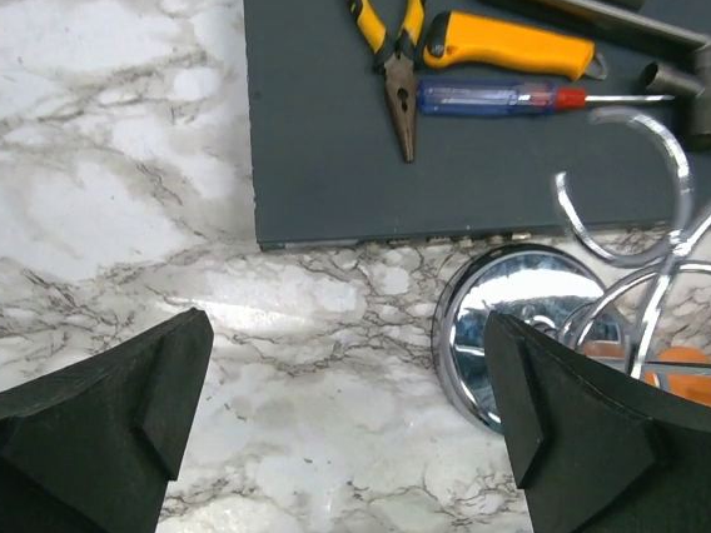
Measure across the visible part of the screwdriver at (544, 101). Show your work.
Real span ≈ 2.2 cm
Edges: (544, 114), (545, 82)
Span in pixels = √((545 - 544)² + (114 - 82)²) = 32 px
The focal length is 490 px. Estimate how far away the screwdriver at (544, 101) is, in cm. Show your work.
Depth = focal length × real span / span in pixels = 490 × 2.2 / 32 = 33.7 cm
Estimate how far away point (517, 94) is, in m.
0.334
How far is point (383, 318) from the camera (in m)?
0.360
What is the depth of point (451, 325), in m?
0.350
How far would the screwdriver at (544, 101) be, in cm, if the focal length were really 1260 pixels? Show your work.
Depth = focal length × real span / span in pixels = 1260 × 2.2 / 32 = 86.6 cm
